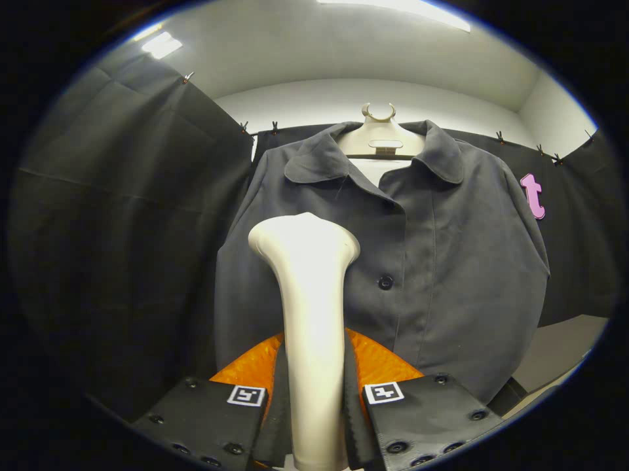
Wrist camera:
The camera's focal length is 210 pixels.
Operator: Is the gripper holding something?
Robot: Yes, a pale object
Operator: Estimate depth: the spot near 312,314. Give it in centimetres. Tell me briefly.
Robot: I'd estimate 11.6 cm.
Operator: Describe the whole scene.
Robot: A dark grey collared garment hangs in front of black curtains in a room with white walls and bright ceiling lights. In the foreground, a black and orange gripper holds a long, smooth, off-white object with a wider top. A pink decoration hangs on the curtain to the right.
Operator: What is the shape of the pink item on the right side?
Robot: Like a lowercase letter t
